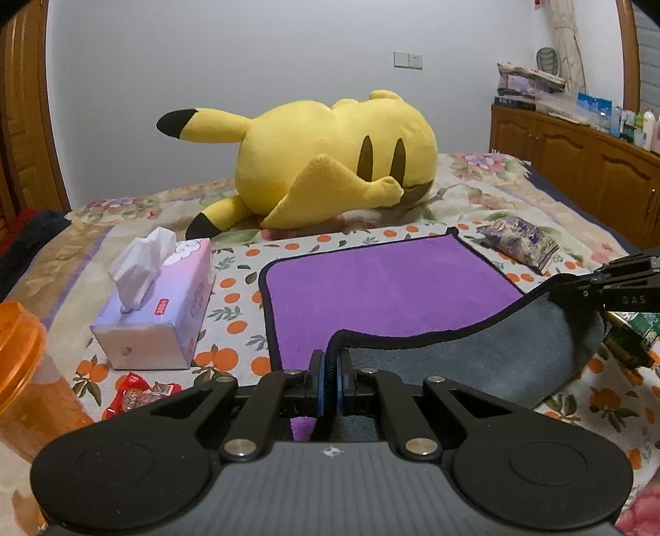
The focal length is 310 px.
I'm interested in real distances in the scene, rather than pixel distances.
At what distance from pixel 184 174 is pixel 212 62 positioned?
0.599 meters

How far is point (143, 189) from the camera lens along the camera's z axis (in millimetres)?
1356

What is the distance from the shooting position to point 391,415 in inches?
2.85

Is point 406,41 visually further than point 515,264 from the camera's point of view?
Yes

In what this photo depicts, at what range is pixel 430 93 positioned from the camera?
4.634 feet

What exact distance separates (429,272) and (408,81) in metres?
1.506

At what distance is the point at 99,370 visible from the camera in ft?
0.761

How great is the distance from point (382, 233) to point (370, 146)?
16.5 centimetres

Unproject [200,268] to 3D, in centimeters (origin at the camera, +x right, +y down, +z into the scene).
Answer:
(-13.8, -1.8, 30.0)

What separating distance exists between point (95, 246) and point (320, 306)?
19.50 inches

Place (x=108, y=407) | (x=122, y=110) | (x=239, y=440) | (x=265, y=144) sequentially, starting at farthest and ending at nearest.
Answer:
(x=122, y=110) → (x=265, y=144) → (x=108, y=407) → (x=239, y=440)

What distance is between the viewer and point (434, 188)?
2.265 feet

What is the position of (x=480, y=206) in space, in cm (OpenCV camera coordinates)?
(32.4, -17.5, 60.4)

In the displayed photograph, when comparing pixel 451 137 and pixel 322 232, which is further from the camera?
pixel 451 137

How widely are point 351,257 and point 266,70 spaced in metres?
1.331

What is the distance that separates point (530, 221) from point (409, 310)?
44.5cm

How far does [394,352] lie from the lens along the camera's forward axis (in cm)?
19.0

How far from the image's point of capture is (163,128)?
1.367 ft

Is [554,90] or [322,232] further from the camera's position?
[554,90]

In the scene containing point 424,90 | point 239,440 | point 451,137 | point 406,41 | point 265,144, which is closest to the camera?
point 239,440

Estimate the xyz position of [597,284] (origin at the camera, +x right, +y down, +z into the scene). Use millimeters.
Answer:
(230, -1, 193)

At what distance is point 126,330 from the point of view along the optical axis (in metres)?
0.215

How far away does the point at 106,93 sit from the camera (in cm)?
100.1
